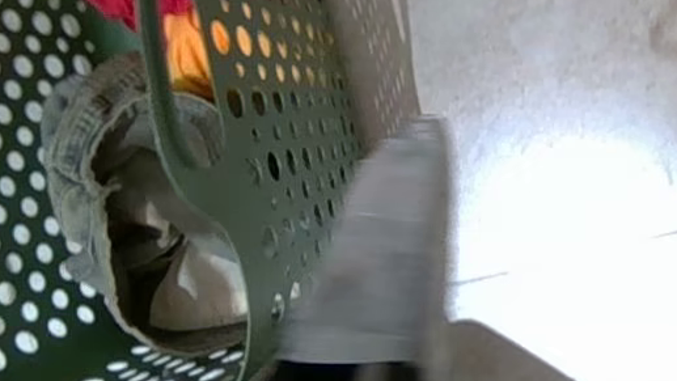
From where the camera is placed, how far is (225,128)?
1.639 feet

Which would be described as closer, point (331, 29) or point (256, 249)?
point (256, 249)

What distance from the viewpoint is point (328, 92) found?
69.9 centimetres

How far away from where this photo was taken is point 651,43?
675 mm

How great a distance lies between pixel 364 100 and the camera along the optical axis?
30.37 inches

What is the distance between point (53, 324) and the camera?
0.693 metres

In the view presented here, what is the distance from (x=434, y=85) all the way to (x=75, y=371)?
0.365m

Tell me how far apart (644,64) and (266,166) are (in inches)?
13.43

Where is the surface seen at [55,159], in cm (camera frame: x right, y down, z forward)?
(-20.5, -2.4, 67.3)

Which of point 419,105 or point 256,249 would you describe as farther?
point 419,105

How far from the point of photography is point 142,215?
26.06 inches

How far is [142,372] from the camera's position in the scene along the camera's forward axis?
2.108 feet

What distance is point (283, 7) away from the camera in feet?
2.112

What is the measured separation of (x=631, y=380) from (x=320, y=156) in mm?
325

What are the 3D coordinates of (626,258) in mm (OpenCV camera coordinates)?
(244, 58, 688)

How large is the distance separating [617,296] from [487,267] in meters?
0.116

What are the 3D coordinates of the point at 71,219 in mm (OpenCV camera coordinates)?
(-192, 20, 669)

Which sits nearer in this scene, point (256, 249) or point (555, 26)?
point (256, 249)

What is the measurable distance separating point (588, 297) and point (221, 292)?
30.1 centimetres

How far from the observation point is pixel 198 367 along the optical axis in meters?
0.615

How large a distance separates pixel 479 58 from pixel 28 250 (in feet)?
1.287
